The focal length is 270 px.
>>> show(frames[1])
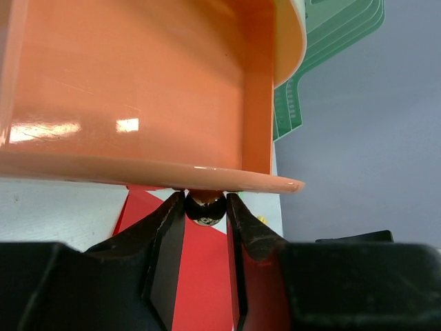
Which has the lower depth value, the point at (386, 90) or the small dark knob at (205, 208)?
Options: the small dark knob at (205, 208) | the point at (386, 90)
the small dark knob at (205, 208)
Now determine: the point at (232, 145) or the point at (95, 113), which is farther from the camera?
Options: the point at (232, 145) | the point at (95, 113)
the point at (232, 145)
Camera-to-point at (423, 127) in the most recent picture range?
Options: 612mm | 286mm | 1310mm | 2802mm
612mm
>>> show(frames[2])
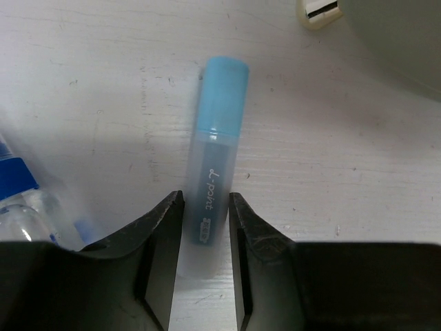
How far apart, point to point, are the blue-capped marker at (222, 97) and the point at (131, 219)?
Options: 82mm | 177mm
82mm
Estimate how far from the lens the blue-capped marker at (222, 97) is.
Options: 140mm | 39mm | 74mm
140mm
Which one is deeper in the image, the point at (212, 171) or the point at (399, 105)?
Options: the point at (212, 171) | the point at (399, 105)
the point at (399, 105)
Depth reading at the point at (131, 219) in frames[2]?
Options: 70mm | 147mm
147mm
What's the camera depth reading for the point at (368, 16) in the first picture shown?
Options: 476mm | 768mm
476mm
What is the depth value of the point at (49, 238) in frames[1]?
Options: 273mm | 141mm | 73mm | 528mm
273mm
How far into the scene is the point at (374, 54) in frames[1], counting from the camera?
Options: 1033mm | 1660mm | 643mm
643mm
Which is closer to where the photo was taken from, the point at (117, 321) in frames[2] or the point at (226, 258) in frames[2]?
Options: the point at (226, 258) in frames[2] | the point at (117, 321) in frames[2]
the point at (117, 321) in frames[2]
